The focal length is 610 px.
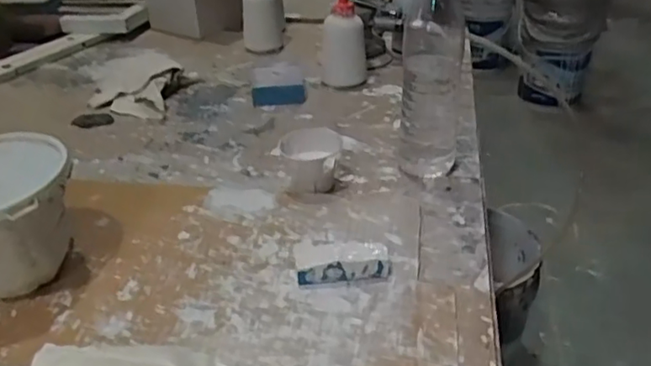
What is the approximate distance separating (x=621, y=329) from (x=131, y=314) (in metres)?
1.38

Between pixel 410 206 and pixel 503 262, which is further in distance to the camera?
pixel 503 262

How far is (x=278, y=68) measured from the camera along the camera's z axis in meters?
0.83

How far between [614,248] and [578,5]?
101.0 centimetres

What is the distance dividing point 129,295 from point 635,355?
1324 mm

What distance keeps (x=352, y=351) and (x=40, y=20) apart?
86.1 cm

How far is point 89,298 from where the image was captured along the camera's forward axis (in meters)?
0.48

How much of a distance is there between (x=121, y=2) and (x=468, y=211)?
3.107 ft

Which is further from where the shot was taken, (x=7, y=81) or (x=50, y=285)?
(x=7, y=81)

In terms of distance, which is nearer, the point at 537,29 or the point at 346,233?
the point at 346,233

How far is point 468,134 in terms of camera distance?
70.9cm

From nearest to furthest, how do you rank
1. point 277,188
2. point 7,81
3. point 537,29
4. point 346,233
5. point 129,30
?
1. point 346,233
2. point 277,188
3. point 7,81
4. point 129,30
5. point 537,29

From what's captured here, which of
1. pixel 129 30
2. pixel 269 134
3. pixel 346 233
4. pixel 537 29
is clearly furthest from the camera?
pixel 537 29

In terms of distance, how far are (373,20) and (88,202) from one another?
1.584 feet

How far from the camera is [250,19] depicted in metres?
0.95

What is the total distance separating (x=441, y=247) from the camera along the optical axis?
0.53 m

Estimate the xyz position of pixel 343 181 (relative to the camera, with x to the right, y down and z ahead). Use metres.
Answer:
(0.019, -0.001, 0.626)

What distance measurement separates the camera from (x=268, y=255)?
1.709 ft

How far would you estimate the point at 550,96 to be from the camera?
2.55 metres

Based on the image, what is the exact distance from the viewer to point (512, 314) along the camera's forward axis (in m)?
1.14

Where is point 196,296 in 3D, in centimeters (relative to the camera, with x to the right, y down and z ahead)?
(-10.1, 8.9, 48.0)

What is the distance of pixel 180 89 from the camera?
2.794 ft

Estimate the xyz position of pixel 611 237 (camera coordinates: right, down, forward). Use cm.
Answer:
(84.2, 15.9, 179.8)
